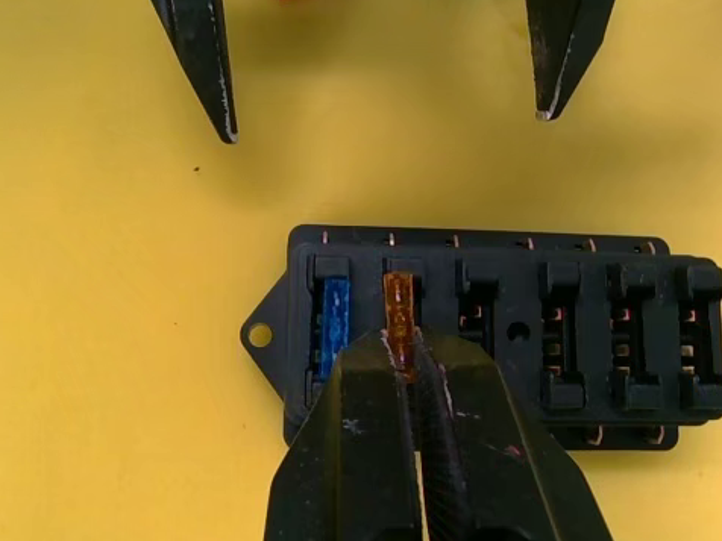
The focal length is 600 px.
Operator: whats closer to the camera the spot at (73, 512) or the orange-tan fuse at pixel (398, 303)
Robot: orange-tan fuse at pixel (398, 303)
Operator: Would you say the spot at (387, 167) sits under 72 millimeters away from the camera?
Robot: No
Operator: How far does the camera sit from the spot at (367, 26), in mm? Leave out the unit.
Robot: 158
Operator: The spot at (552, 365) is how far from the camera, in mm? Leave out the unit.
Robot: 123
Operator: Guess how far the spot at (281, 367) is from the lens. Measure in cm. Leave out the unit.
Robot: 13.3
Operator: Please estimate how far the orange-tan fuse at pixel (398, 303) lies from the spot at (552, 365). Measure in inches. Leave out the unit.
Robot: 1.5
